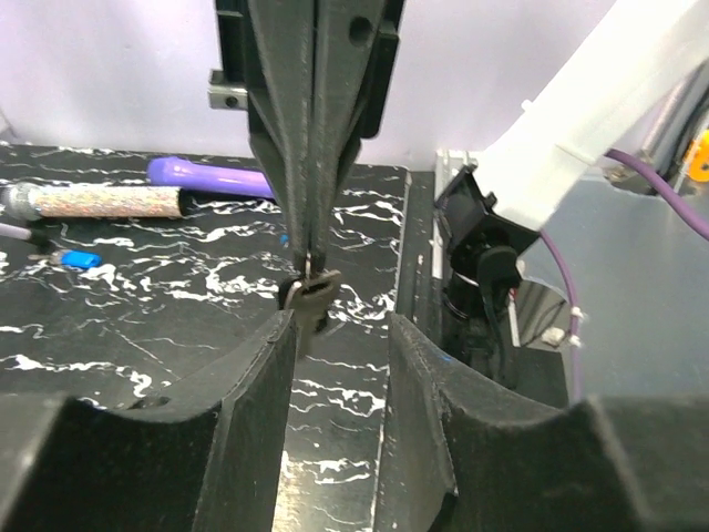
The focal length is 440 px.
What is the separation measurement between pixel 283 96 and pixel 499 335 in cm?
35.1

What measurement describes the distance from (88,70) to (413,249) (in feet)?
1.829

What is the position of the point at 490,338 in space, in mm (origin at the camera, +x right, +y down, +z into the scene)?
(142, 68, 428)

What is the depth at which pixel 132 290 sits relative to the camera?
1.608 feet

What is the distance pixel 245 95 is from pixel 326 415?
284 mm

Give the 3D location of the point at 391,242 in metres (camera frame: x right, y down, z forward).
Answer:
(0.056, -0.034, 0.536)

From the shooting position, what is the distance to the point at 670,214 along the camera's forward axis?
561 mm

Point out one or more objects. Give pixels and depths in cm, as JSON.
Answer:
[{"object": "small grey key", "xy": [310, 295], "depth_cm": 16.2}]

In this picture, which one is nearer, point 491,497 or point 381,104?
point 491,497

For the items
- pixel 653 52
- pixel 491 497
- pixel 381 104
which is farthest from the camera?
pixel 653 52

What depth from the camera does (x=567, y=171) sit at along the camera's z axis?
1.043ft

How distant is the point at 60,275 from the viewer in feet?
1.672

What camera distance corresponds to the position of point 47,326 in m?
0.459

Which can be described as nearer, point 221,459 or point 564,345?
point 221,459

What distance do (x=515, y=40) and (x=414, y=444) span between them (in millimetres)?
582

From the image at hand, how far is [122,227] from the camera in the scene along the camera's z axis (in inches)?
22.31

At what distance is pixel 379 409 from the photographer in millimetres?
388

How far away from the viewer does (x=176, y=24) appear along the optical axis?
572mm
